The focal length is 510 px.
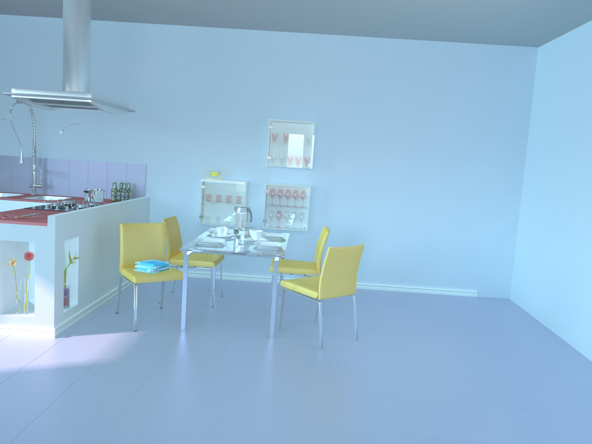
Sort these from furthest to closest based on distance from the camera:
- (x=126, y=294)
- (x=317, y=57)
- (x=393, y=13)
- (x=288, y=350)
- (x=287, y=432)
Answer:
(x=317, y=57) > (x=126, y=294) > (x=393, y=13) > (x=288, y=350) > (x=287, y=432)

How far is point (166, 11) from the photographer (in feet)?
15.0

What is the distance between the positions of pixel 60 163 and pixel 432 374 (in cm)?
410

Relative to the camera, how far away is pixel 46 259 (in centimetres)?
329

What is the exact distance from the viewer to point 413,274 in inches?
206

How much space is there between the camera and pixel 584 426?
8.56ft

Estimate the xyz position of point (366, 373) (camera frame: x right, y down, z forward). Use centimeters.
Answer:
(42, 92, 310)

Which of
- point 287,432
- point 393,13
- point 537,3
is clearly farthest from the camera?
point 393,13

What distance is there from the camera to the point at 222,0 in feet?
13.6

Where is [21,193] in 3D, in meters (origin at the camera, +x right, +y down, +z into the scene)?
(-2.79, -0.29, 5.22)

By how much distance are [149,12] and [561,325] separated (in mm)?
4406

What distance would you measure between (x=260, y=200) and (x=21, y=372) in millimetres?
2842

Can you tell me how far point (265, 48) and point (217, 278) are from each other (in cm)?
236

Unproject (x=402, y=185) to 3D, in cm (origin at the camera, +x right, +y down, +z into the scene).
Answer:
(107, -36, 515)

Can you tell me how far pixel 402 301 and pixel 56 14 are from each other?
430 centimetres

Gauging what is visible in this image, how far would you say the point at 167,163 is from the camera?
17.0 ft

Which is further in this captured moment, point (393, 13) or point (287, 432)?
point (393, 13)

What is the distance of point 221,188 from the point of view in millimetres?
5034

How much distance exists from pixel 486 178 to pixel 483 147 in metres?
0.32

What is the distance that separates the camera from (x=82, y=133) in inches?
203

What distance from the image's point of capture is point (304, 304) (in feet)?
14.9

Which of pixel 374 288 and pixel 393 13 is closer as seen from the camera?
pixel 393 13

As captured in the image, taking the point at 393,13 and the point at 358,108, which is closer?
the point at 393,13
